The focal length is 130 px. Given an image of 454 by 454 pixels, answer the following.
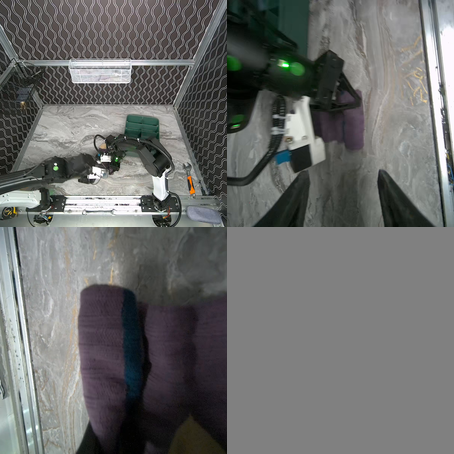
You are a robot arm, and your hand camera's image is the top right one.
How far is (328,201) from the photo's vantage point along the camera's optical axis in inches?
11.47

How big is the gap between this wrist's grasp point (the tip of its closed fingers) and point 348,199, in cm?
21.0

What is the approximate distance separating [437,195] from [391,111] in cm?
13.9

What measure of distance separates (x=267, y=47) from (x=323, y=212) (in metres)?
0.32

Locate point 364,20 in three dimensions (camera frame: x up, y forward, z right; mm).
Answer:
(168, 236, 47)

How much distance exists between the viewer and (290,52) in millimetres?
150

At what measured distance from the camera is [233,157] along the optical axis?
464 mm

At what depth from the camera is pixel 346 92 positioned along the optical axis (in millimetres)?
226

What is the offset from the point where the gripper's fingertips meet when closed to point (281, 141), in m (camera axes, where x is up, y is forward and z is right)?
(0.013, 0.074, -0.079)

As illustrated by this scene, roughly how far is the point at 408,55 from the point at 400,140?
5.28 inches

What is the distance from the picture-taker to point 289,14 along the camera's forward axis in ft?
0.83

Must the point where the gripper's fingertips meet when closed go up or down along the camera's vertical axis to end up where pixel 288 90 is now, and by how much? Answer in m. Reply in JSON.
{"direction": "up", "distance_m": 0.073}

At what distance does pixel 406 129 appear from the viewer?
21.4 cm

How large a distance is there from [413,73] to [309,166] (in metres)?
0.21

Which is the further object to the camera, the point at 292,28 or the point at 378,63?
the point at 292,28

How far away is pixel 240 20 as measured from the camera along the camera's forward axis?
128 mm

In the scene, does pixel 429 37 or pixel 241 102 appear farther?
pixel 429 37

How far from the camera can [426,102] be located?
0.20 metres

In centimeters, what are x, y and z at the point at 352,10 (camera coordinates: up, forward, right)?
(19.3, 24.6, 2.5)

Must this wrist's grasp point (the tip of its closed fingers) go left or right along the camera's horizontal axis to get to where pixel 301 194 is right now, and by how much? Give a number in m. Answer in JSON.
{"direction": "left", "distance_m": 0.026}

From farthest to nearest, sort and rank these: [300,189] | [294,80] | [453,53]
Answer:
[453,53] → [294,80] → [300,189]

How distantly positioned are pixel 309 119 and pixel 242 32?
4.32 inches

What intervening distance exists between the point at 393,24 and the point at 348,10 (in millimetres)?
99

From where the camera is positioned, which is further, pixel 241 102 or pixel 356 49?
pixel 356 49

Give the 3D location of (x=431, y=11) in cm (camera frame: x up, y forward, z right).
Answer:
(15.0, 18.8, 14.3)

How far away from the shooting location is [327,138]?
0.28 meters

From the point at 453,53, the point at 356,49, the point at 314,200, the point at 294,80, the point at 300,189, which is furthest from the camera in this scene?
the point at 314,200
